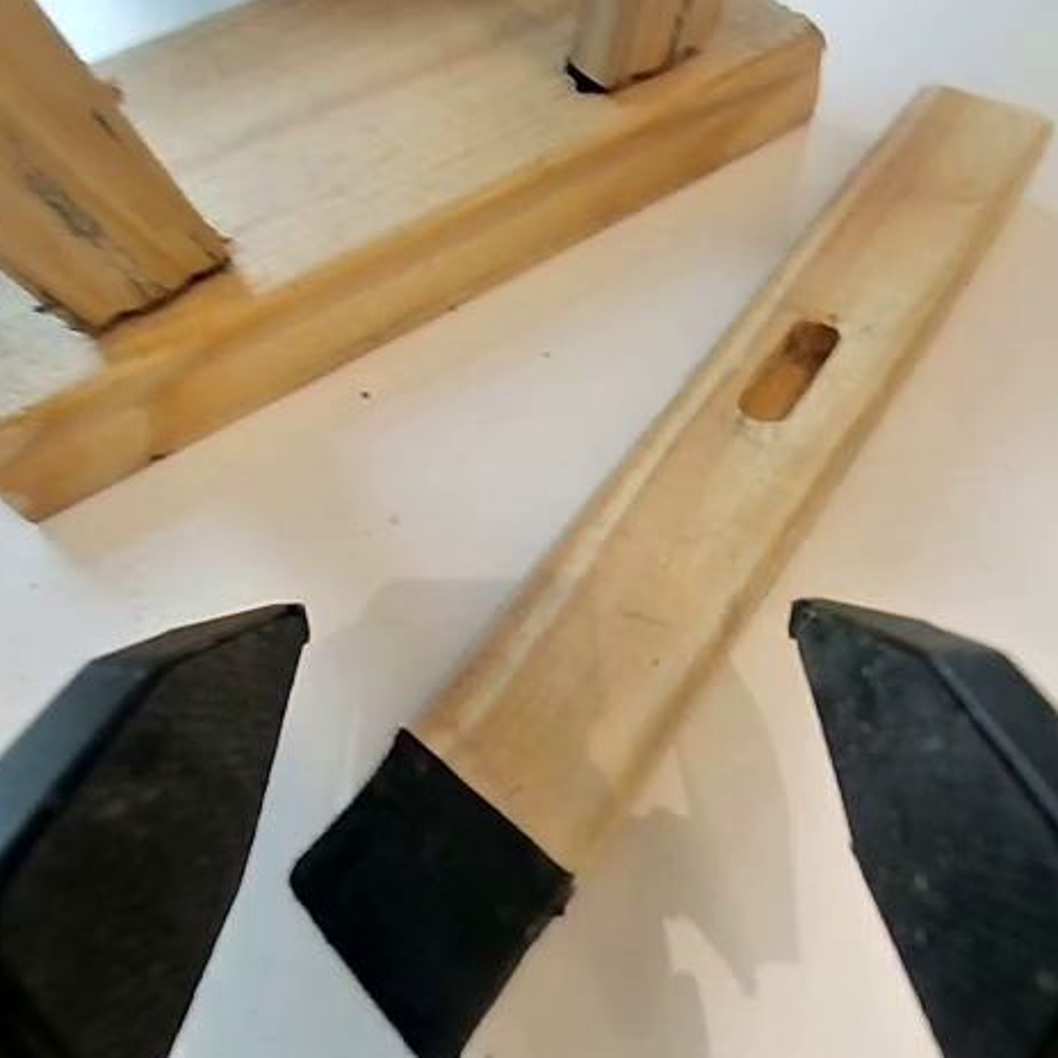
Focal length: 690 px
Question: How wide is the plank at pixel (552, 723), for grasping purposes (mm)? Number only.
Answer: 35

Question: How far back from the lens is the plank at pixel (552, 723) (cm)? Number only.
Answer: 11

